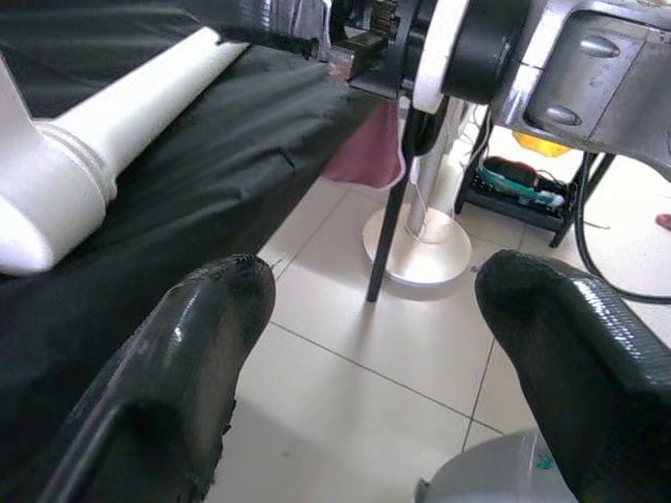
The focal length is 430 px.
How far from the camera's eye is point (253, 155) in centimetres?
29.8

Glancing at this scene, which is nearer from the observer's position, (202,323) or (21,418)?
(202,323)

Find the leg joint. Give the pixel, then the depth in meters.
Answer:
[42, 200], 0.202 meters

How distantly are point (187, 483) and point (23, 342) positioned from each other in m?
0.159

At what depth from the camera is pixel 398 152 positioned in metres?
0.684

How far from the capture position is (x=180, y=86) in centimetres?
30.9

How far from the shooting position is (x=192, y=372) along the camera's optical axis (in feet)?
0.203

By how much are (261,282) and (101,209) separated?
179 mm

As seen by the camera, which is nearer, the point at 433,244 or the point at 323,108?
the point at 323,108

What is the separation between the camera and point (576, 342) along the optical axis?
0.220ft

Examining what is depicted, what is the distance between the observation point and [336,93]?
0.376m

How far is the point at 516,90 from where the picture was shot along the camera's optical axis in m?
0.132

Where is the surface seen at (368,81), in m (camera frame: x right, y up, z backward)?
(0.010, 0.059, -0.148)

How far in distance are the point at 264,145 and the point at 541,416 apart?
0.270 m

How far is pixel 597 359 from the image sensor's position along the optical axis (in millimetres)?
63

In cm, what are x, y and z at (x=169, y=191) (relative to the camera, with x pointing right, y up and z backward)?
(-10.3, 3.6, -26.0)

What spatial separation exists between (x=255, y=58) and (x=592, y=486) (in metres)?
0.426

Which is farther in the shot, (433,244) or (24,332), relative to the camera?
(433,244)
